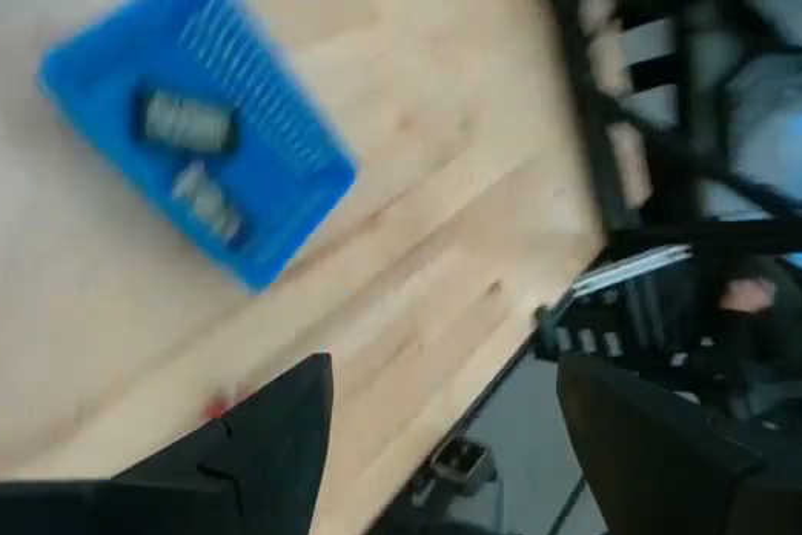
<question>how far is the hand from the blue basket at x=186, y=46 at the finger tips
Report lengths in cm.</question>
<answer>29.7 cm</answer>
